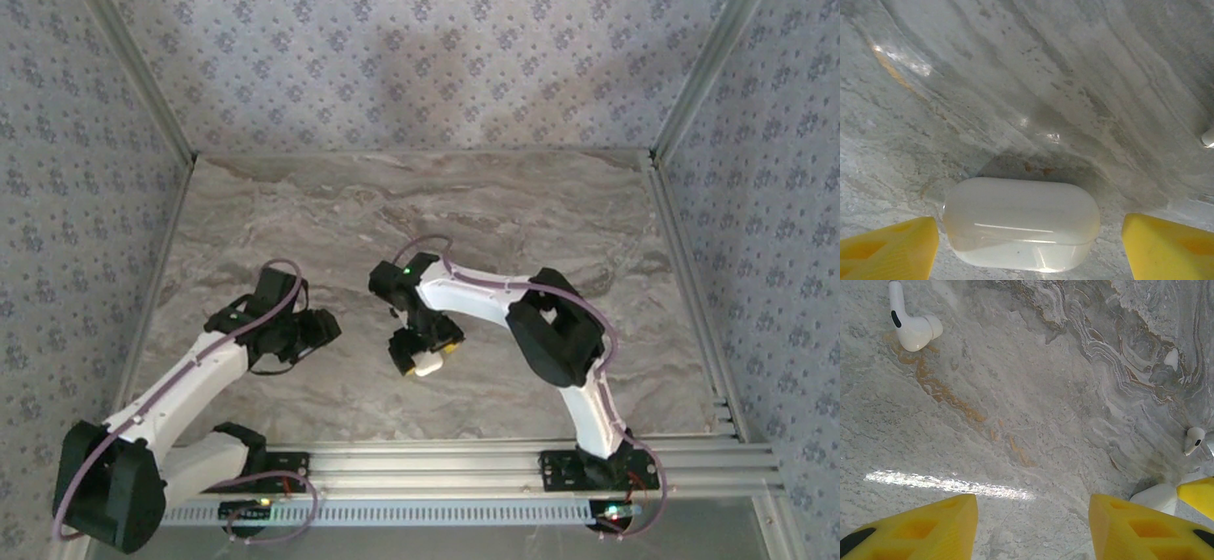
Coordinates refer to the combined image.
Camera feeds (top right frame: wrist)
<question>What is the real-world size of the charging case at (1021,224) at its longest in meters? Tell me briefly.</question>
<answer>I'd put the charging case at (1021,224) at 0.057m.</answer>
<question>Let me know the depth of the charging case at (1021,224). Answer in meters. Tell me briefly.</question>
<answer>0.079m from the camera.</answer>
